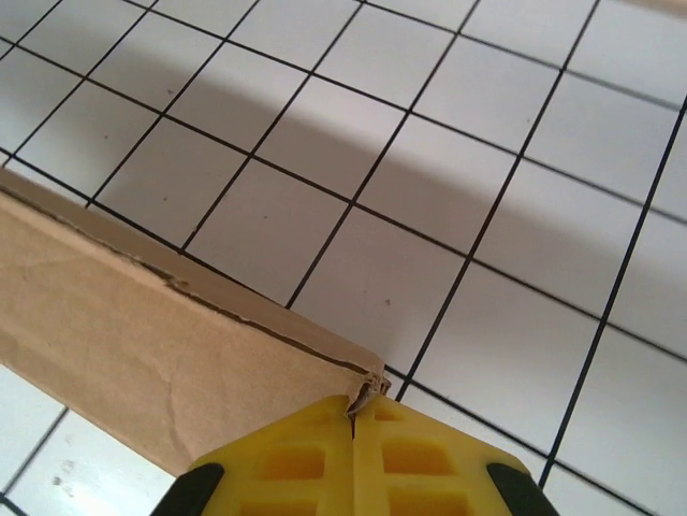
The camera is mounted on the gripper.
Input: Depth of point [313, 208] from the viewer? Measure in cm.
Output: Depth: 33.9 cm.
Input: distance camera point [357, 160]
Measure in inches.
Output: It's roughly 13.8 in from the lens.
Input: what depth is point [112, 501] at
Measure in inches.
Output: About 10.8 in from the camera.
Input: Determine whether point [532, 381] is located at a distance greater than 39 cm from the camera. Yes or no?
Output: no
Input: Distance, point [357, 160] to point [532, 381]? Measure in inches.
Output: That's roughly 8.3 in.
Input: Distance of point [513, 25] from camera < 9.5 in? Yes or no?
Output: no
